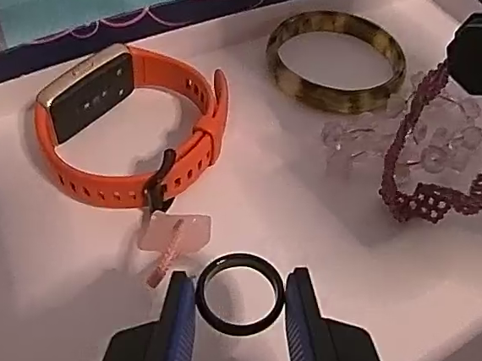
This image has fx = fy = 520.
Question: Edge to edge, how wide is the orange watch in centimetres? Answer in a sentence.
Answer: In reality, the orange watch is 6.7 cm wide.

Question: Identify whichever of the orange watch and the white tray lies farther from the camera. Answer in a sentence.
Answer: Between the orange watch and the white tray, the more distant from the lens is the orange watch.

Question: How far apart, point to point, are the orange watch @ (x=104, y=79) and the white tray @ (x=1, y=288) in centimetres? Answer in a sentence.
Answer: The 3D distance between the orange watch @ (x=104, y=79) and the white tray @ (x=1, y=288) comes to 8.5 cm.

